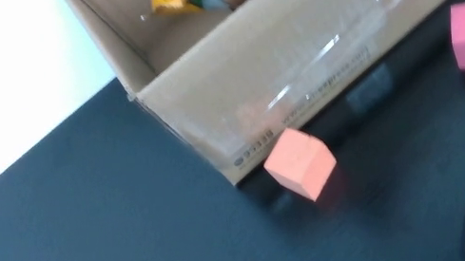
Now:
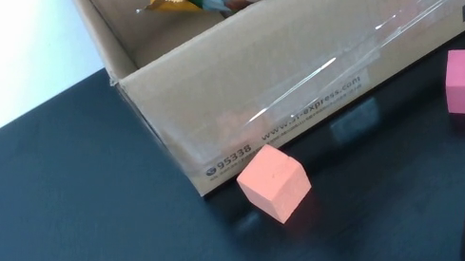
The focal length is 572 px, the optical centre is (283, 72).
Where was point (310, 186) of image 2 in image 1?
[335, 161]
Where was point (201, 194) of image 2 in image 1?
[233, 183]
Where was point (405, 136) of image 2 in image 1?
[420, 97]
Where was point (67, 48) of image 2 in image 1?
[81, 61]
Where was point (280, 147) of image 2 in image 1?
[301, 127]
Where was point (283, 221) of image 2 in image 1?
[314, 199]
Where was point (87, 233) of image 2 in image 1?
[132, 234]
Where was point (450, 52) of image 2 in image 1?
[452, 8]
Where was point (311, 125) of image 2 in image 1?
[327, 101]
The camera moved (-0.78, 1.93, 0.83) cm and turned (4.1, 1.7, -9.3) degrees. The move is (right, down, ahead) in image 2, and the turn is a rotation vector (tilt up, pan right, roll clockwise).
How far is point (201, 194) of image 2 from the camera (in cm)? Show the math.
Match in image 1: (233, 183)
Lens distortion: small
Without the rotation = (233, 183) rotated by (-4.1, -1.7, 9.3) degrees = (194, 215)
Disparity in y = 215 - 194 = 21 px
Pixels from centre = 215 - 72 = 143 px
Depth = (focal length * move down - pixels from centre * move ahead) / disparity = (572 * 1.93 - 143 * 0.83) / 21 = (1103.96 - 118.69) / 21 = 985.27 / 21 = 46.9 cm
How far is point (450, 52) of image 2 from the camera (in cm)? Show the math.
Match in image 1: (452, 8)
Lens distortion: small
Without the rotation = (452, 8) rotated by (-4.1, -1.7, 9.3) degrees = (438, 76)
Disparity in y = 76 - 52 = 24 px
Pixels from centre = 76 - 72 = 4 px
Depth = (focal length * move down - pixels from centre * move ahead) / disparity = (572 * 1.93 - 4 * 0.83) / 24 = (1103.96 - 3.32) / 24 = 1100.64 / 24 = 45.9 cm
